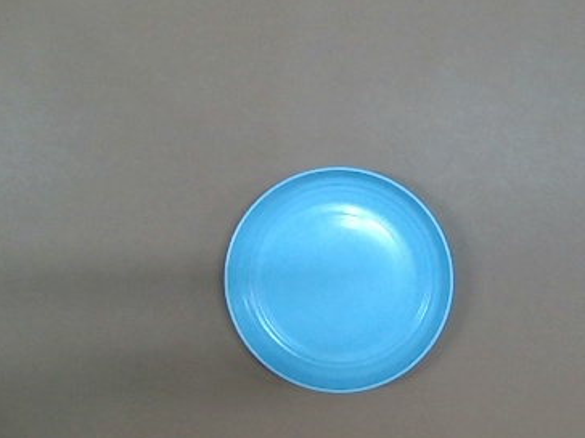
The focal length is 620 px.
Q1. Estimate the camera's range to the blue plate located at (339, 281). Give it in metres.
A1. 0.55

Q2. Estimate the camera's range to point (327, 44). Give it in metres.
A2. 0.55

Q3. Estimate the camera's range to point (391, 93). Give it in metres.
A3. 0.55

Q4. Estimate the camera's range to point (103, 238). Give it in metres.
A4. 0.59

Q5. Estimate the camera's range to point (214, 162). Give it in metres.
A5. 0.57

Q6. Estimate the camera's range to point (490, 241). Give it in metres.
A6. 0.54

